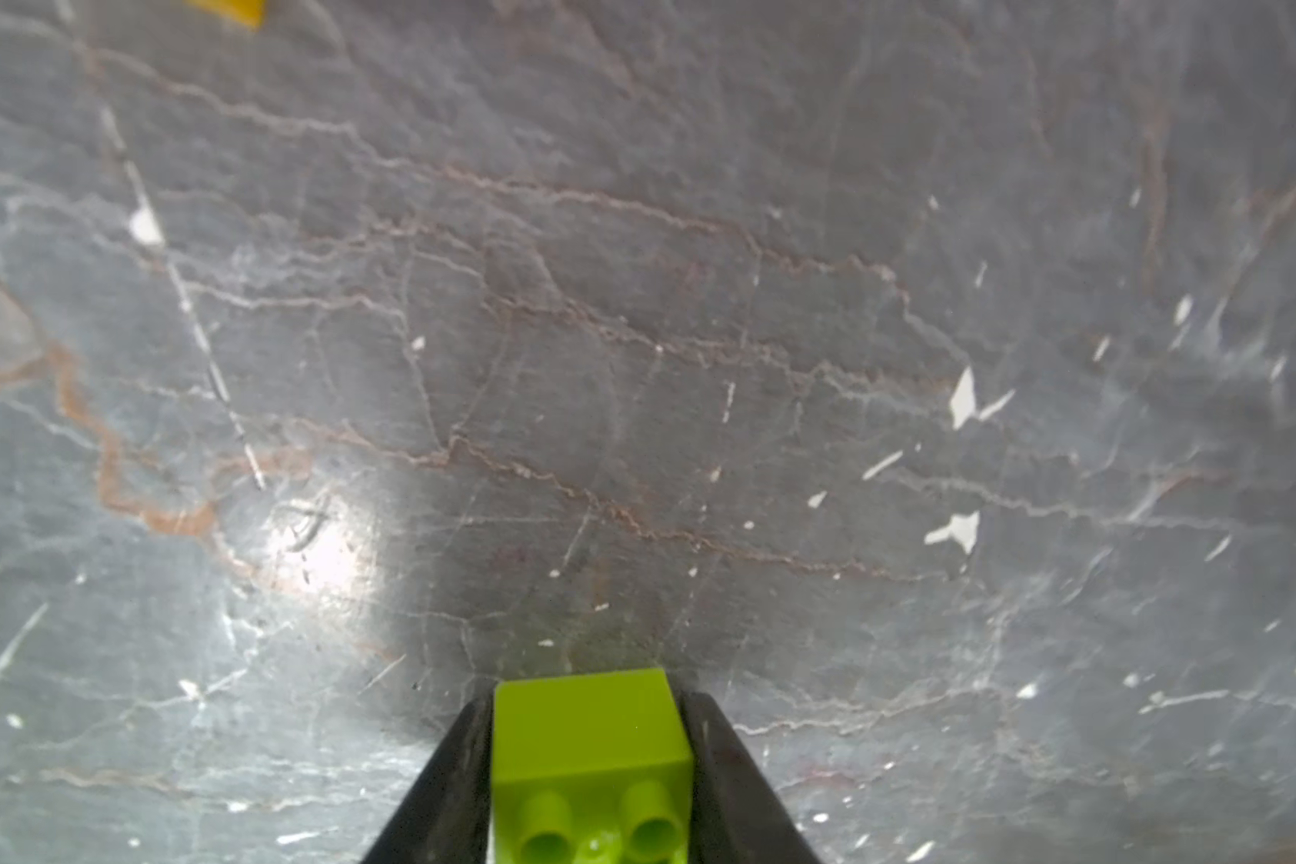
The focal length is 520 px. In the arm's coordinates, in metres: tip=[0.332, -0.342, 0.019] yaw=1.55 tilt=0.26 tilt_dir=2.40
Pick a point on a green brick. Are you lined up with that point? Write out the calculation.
Green brick: pixel (591, 752)
Going straight down, the gripper lands at: (587, 734)
Error right in the image ≈ -0.002 m
Error up in the image ≈ 0.010 m (measured parallel to the ground, though from here the point appears below the landing spot)
Image right, in the arm's axes = (cos(yaw), sin(yaw)) = (cos(1.55), sin(1.55)) = (0.021, 1.000)
Image up, in the arm's axes = (-sin(yaw), cos(yaw)) = (-1.000, 0.021)
Move = error right × image right + error up × image up = -0.002 × (0.021, 1.000) + 0.010 × (-1.000, 0.021) = (-0.010, -0.002) m
New position = tip + move = (0.332, -0.342) + (-0.010, -0.002) = (0.322, -0.344) m
Length of the move = √((-0.010)² + (-0.002)²) = 0.010 m
Lined up (within 0.02 m)? 0.010 < 0.02, so yes
